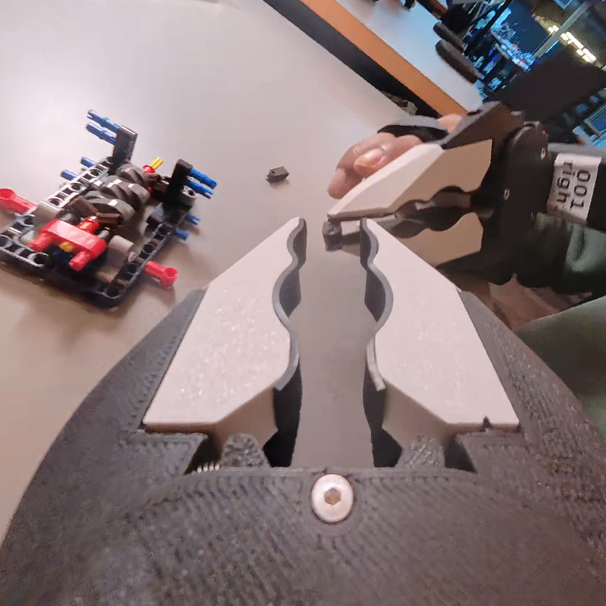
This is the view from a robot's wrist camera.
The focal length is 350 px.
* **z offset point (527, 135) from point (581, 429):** 11.7 cm
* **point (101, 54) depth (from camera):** 26.9 cm
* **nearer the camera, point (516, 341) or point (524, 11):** Point (516, 341)
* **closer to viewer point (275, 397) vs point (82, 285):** Point (275, 397)
